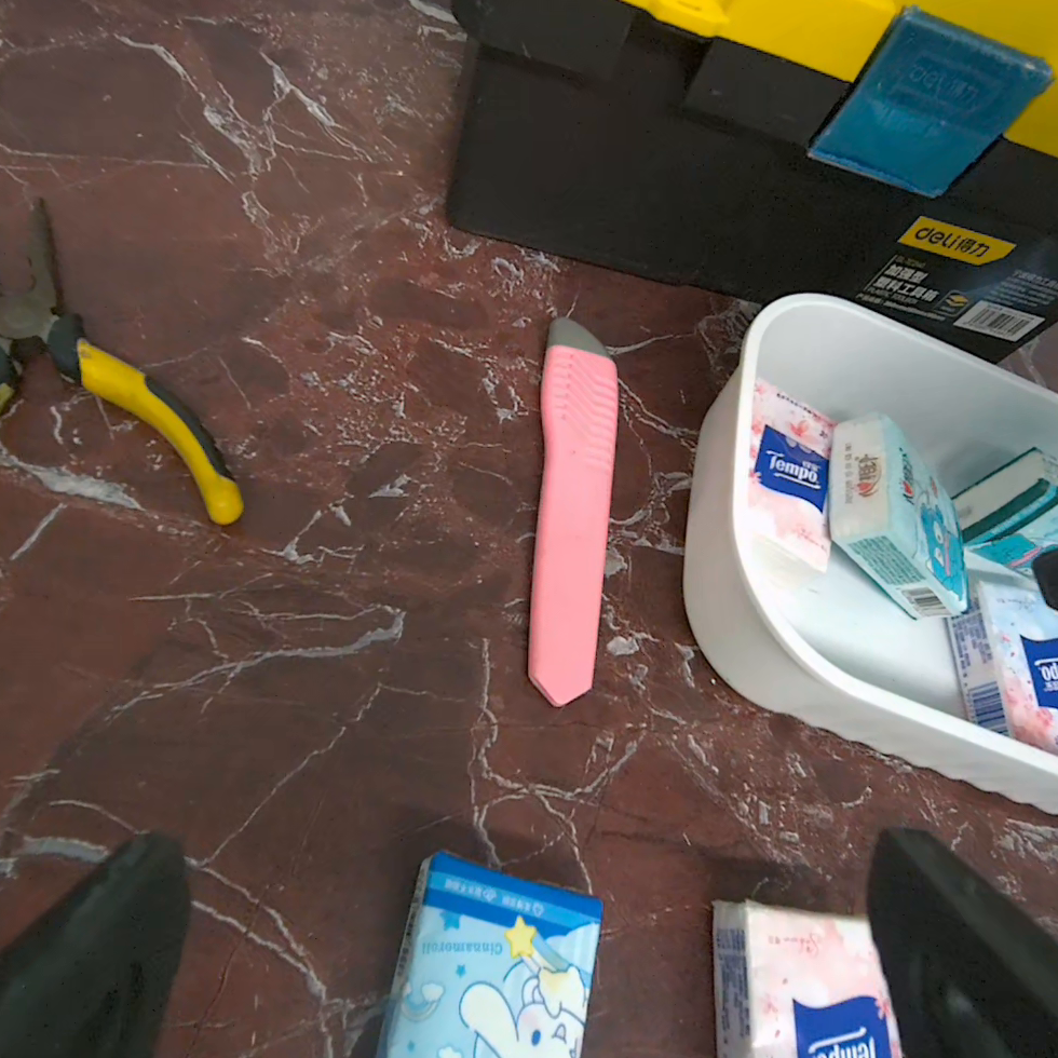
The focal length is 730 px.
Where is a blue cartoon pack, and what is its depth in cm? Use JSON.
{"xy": [502, 941], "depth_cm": 20.0}
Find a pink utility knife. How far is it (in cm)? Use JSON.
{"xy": [581, 402], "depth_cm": 31.1}
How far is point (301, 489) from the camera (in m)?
0.272
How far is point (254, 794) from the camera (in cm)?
22.3
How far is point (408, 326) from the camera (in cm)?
32.1
